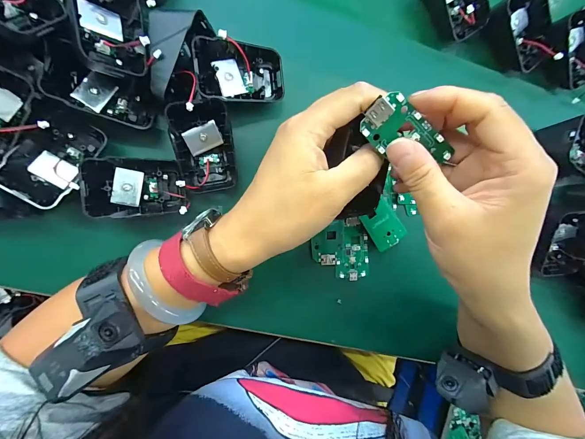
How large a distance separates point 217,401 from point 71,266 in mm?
168

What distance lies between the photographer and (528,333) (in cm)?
18.5

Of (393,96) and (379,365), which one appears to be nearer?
(393,96)

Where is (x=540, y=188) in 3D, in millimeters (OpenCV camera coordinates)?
(118, -15, 141)

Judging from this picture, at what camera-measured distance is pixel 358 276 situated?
11.24 inches

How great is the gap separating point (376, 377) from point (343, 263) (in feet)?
0.922

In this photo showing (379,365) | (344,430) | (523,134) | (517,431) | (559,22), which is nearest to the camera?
(523,134)

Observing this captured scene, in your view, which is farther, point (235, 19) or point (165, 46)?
point (235, 19)

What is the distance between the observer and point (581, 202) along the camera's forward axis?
0.288 meters

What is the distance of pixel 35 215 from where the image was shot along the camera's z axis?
0.793 feet

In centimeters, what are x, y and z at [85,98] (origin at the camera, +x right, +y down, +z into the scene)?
(-15.3, -8.9, 21.9)

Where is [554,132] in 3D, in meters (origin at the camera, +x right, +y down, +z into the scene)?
(0.245, -0.081, 0.277)

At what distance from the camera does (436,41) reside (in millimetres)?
292

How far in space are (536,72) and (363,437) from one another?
37.6 centimetres

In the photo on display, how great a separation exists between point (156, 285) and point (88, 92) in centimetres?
15.2

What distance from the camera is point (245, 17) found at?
0.281 meters

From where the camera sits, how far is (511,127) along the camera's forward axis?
5.66 inches

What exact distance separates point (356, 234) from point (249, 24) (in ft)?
0.740

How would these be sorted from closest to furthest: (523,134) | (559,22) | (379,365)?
(523,134), (559,22), (379,365)

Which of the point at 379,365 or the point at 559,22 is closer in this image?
the point at 559,22

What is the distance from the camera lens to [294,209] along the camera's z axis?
0.544 feet

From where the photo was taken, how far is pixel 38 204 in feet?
0.676

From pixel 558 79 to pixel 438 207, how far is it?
0.261 meters
